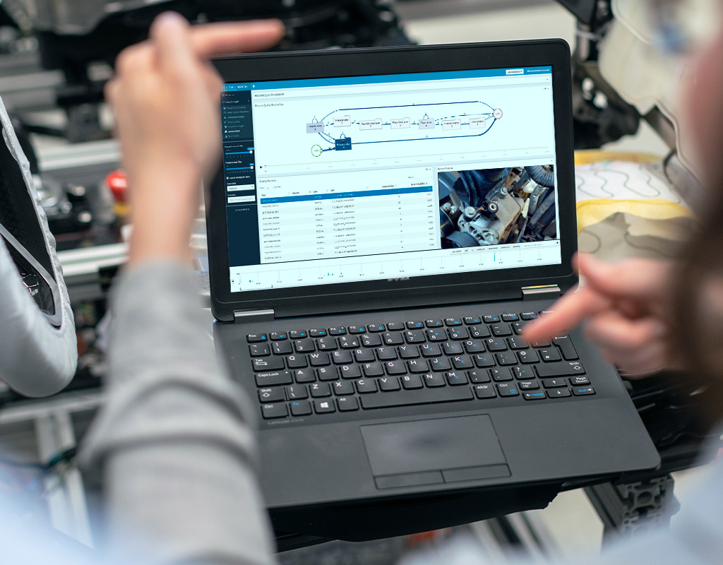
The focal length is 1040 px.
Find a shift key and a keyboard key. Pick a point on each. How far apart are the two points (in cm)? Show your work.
Shift key: at (560, 369), depth: about 87.1 cm
Keyboard key: at (416, 396), depth: about 84.1 cm
Gap across the image: about 12.3 cm
Depth gap = 87.1 - 84.1 = 3.0 cm
Total distance = sqrt(gap across the image^2 + depth gap^2) = sqrt(12.3^2 + 3.0^2) = 12.7 cm
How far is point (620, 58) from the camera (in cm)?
107.1
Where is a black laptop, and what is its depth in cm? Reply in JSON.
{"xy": [405, 275], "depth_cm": 91.9}
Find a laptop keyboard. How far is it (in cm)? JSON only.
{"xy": [411, 366], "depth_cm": 86.2}
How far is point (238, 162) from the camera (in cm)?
88.5
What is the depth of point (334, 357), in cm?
86.4
